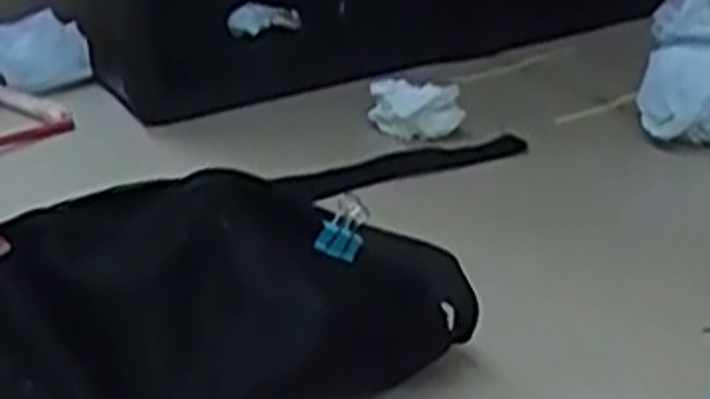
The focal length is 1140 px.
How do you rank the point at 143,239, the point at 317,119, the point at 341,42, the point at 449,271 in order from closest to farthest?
1. the point at 143,239
2. the point at 449,271
3. the point at 317,119
4. the point at 341,42

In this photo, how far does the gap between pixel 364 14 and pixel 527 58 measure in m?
0.164

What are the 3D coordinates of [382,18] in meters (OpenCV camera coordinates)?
(0.025, -0.165, 1.040)

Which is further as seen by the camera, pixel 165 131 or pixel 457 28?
pixel 457 28

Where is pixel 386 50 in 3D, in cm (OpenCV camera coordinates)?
(2.9, -13.9, 106.0)

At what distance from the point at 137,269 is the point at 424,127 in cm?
35.3

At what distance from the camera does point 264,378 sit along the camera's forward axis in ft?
1.576

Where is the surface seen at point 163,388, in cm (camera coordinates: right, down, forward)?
(-7.7, 7.6, 46.2)

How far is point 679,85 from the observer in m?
0.749

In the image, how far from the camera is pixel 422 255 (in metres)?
0.519

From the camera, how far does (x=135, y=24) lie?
885 mm

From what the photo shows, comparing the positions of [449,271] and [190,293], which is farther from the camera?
[449,271]

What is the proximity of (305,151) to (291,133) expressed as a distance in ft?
0.085

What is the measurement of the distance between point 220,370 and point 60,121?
0.400 metres

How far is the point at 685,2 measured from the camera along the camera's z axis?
753 millimetres

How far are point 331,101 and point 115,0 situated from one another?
0.612 ft

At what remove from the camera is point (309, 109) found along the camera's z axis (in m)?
0.914

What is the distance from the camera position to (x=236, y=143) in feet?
2.912

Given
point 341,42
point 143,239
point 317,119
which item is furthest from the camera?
point 341,42

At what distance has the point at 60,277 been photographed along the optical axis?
451 millimetres

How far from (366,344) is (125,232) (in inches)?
4.54

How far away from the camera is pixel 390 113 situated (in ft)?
2.569
